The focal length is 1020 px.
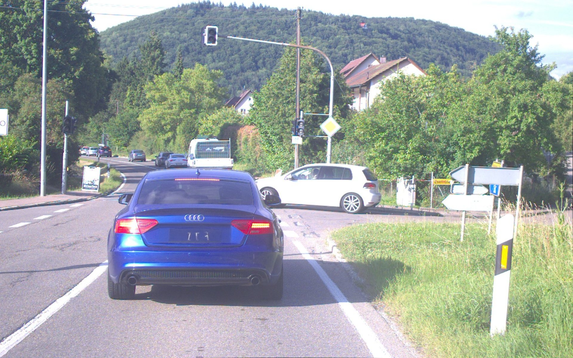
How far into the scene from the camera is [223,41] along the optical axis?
38711 millimetres

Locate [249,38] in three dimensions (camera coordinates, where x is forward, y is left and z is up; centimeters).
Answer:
(3883, 135, 518)

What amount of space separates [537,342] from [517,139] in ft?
92.8

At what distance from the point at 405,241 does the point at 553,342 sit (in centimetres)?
1061

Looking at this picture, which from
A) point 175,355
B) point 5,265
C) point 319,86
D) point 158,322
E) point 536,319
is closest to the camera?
point 175,355

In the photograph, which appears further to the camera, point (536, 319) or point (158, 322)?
point (158, 322)

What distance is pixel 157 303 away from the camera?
1044cm

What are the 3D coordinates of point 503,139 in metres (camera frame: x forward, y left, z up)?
(35.29, -7.55, 1.24)

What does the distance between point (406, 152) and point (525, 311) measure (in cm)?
2756

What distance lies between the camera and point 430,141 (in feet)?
116

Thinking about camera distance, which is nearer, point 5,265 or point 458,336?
point 458,336

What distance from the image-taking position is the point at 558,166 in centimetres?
4240

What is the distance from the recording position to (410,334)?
8859mm

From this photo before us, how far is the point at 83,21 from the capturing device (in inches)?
3091

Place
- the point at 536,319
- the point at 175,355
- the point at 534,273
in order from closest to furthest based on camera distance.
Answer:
the point at 175,355 → the point at 536,319 → the point at 534,273

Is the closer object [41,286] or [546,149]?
[41,286]

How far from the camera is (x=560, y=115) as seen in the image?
124 ft

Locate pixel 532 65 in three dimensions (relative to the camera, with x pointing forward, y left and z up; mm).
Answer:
(36662, -8898, 3922)

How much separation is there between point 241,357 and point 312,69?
54.5 meters

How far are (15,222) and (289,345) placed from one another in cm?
1779

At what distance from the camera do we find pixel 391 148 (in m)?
36.1

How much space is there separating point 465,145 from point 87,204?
42.7 feet

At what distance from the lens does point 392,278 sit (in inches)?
479
